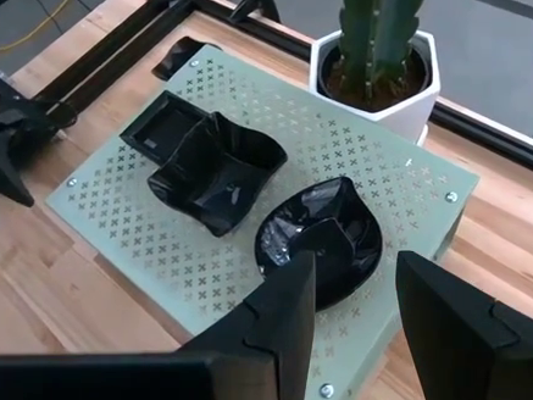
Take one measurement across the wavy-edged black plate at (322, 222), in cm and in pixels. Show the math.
Physical span ~ 8.2 cm
Edges: (289, 198), (348, 294)
Span in pixels = sqrt((348 - 289)**2 + (294 - 198)**2) = 113 px
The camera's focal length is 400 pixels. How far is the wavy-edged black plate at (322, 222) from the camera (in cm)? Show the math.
Depth = focal length * physical span / span in pixels = 400 * 8.2 / 113 = 29.0 cm
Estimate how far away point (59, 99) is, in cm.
62.2
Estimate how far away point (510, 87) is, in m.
1.572
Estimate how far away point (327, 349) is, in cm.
27.4
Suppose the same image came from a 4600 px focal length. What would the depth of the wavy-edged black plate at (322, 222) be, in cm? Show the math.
Depth = focal length * physical span / span in pixels = 4600 * 8.2 / 113 = 333.8 cm
